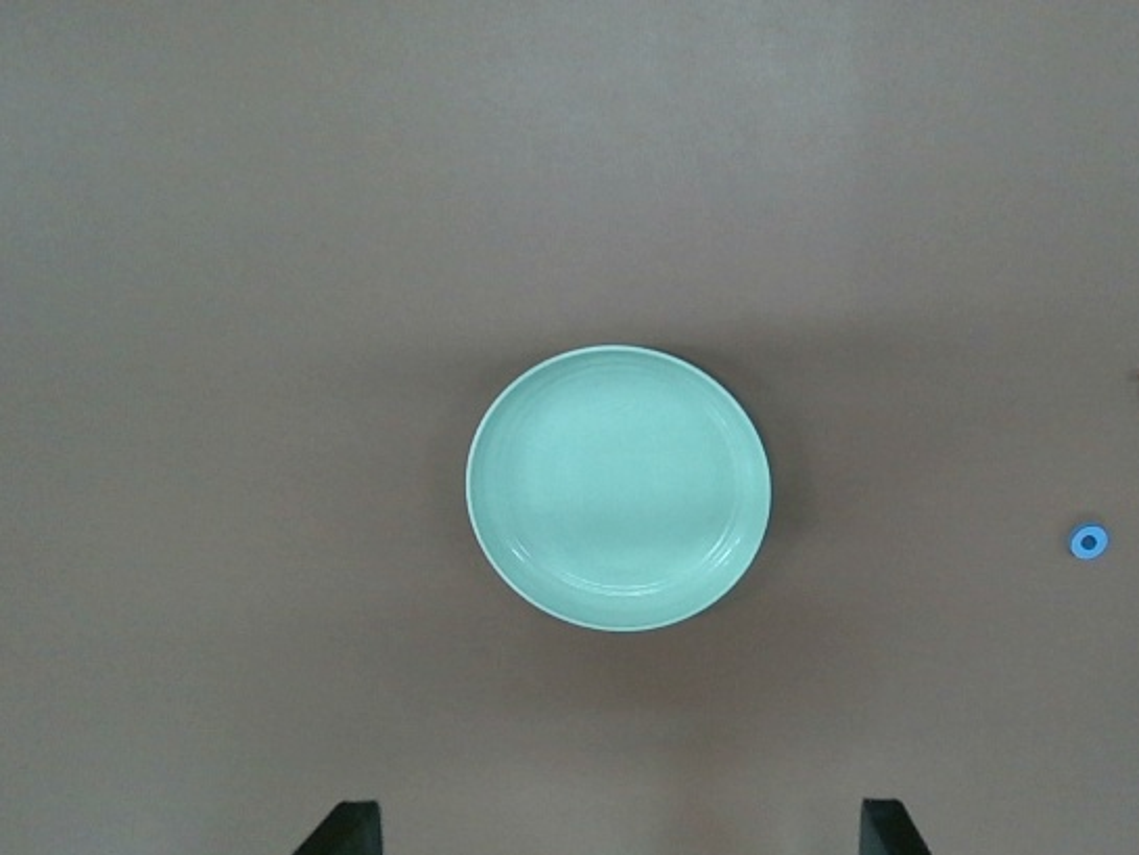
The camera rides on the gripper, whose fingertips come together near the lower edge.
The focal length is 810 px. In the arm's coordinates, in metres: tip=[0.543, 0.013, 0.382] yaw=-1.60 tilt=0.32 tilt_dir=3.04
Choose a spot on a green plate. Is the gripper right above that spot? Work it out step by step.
Green plate: at (619, 479)
Where the gripper would land: (670, 371)
Gap right in the image: about -0.036 m
Gap up in the image: about -0.075 m
Image right, in the arm's axes = (cos(yaw), sin(yaw)) = (cos(-1.60), sin(-1.60)) = (-0.029, -1.000)
Image up, in the arm's axes = (-sin(yaw), cos(yaw)) = (1.000, -0.029)
Move = gap right * image right + gap up * image up = -0.036 * (-0.029, -1.000) + (-0.075) * (1.000, -0.029) = (-0.074, 0.038) m
New position = tip + move = (0.543, 0.013) + (-0.074, 0.038) = (0.469, 0.051) m
Length of the move = sqrt((-0.074)^2 + 0.038^2) = 0.083 m
Lined up (within 0.02 m)? 0.083 >= 0.02, so no
